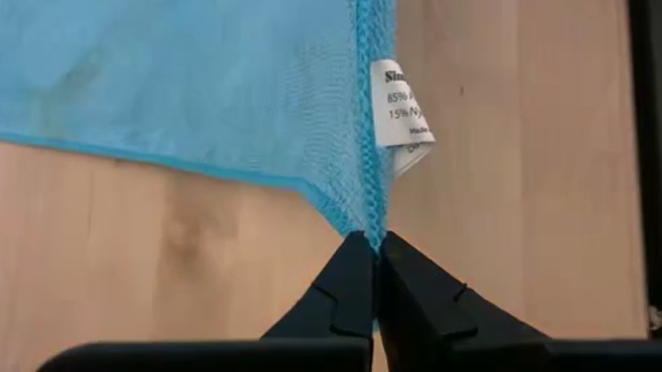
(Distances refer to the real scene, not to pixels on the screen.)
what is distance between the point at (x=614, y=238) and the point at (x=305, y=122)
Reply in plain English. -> The direct distance between the point at (x=614, y=238) and the point at (x=305, y=122) works out to 15.5 cm.
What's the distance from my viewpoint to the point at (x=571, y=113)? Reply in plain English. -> The depth of the point at (x=571, y=113) is 20.6 cm.
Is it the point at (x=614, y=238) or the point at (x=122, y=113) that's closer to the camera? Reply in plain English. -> Looking at the point at (x=614, y=238) and the point at (x=122, y=113), what sits nearer the lens is the point at (x=614, y=238).
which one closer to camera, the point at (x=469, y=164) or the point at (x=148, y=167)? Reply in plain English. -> Looking at the point at (x=469, y=164) and the point at (x=148, y=167), what sits nearer the lens is the point at (x=469, y=164).
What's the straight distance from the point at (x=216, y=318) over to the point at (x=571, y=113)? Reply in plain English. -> Straight-line distance, the point at (x=216, y=318) to the point at (x=571, y=113): 20.3 cm.
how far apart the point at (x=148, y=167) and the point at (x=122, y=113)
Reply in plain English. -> The distance separating the point at (x=148, y=167) and the point at (x=122, y=113) is roughly 3.8 cm.
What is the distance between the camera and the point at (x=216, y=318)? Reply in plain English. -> In this image, the depth of the point at (x=216, y=318) is roughly 22.6 cm.
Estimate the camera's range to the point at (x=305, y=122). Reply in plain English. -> In this image, the depth of the point at (x=305, y=122) is roughly 22.9 cm.
